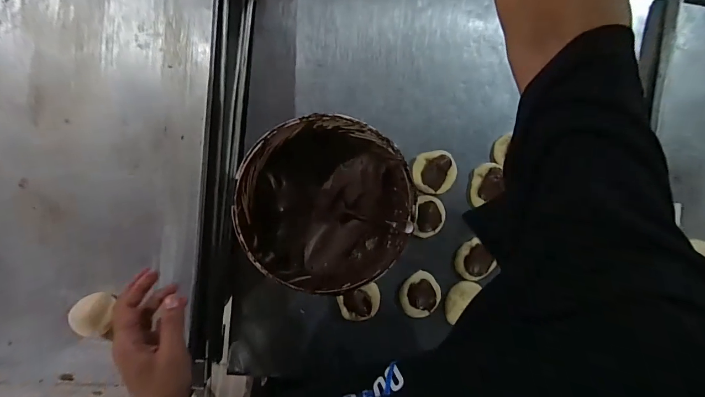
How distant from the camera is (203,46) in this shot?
0.470 m

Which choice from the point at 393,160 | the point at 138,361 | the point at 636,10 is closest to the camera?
the point at 138,361

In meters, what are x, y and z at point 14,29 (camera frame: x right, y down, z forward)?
(-0.448, -0.224, 0.452)

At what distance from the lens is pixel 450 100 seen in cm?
60.7

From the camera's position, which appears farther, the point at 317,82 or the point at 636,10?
the point at 636,10

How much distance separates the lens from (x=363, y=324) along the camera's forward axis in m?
0.572

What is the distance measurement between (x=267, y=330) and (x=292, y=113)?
1.221 feet

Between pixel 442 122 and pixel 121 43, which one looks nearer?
pixel 121 43

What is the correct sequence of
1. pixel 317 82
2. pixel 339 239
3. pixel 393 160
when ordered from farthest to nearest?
pixel 317 82, pixel 339 239, pixel 393 160

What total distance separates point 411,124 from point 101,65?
18.44 inches

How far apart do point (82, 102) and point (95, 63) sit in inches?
2.18

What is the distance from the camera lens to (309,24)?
566 millimetres

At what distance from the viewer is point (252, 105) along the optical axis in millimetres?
569

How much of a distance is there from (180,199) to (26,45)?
0.926ft

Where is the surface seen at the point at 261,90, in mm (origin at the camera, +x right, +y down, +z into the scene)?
(-153, -179, 569)

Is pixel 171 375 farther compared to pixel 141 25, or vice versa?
pixel 141 25

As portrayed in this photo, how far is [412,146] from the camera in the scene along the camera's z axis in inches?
23.70

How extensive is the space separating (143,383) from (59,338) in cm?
25.3

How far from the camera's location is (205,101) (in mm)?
452

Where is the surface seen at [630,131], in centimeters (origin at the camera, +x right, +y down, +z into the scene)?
(17.1, -4.1, 21.0)

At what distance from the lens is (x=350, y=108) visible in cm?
57.5

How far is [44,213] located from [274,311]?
354mm

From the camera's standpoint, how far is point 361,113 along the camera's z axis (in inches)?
22.75
